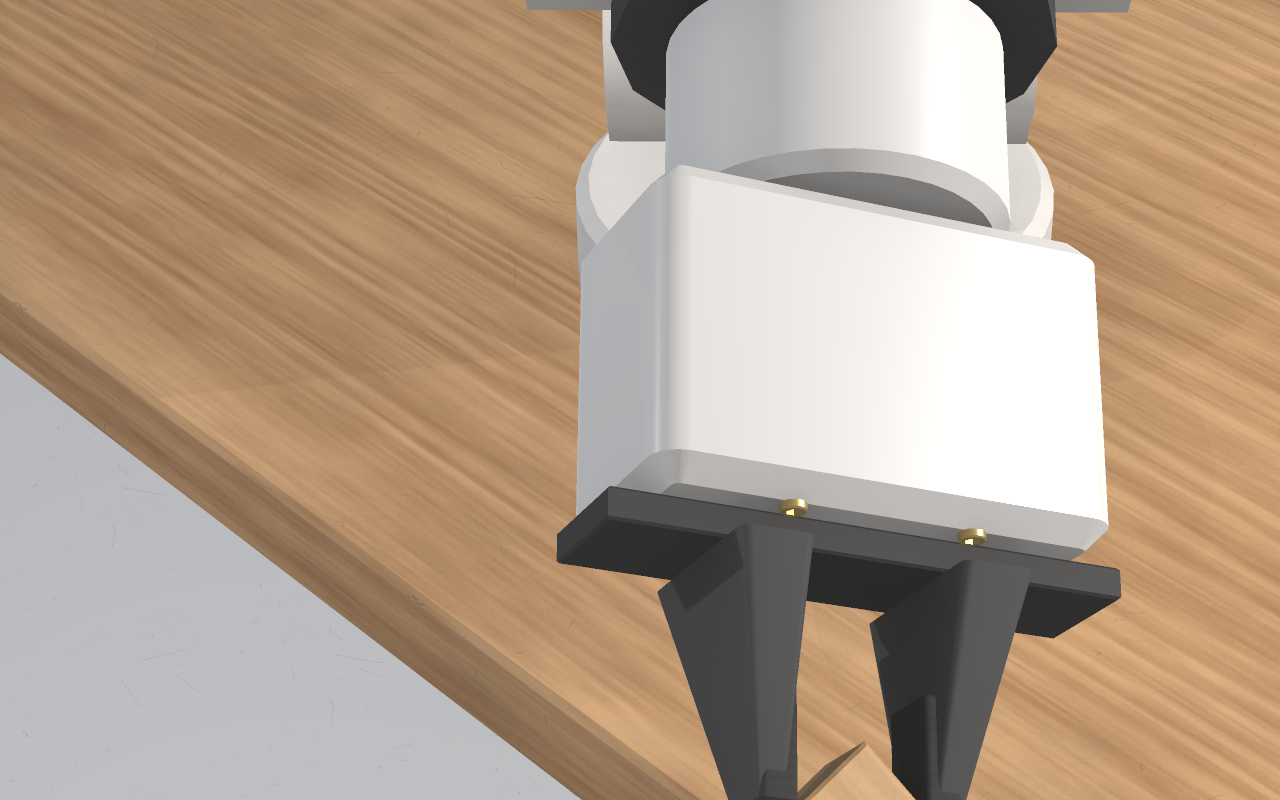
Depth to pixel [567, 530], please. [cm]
51.3
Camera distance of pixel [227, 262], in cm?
92.7
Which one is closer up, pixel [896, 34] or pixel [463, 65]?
pixel [896, 34]
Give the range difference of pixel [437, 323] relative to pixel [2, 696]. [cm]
-104.3
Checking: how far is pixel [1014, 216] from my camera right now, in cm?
87.6
